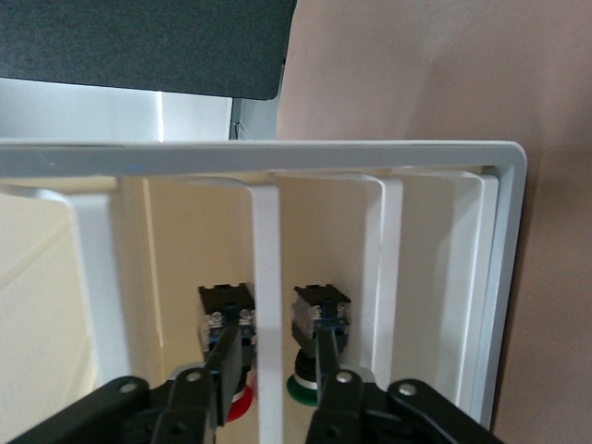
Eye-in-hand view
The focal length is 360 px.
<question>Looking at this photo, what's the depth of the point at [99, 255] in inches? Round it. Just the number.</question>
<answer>5</answer>
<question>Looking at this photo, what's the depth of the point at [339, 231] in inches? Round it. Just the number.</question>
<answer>9</answer>
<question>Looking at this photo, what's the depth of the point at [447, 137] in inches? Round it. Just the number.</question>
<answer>11</answer>
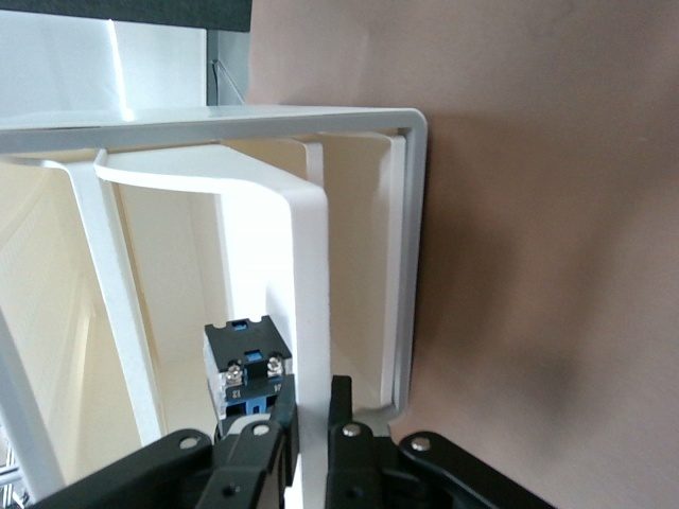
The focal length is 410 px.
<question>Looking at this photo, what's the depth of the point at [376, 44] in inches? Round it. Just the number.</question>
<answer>14</answer>
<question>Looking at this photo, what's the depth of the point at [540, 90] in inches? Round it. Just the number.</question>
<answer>9</answer>
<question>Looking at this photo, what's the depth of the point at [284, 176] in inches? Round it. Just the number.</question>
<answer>5</answer>
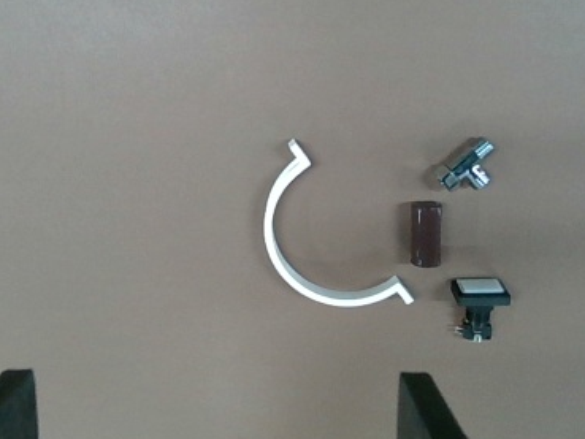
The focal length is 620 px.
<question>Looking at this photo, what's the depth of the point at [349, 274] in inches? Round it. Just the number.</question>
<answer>25</answer>
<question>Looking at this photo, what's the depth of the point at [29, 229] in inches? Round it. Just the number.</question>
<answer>25</answer>
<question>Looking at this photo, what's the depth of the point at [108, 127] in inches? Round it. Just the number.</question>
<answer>24</answer>
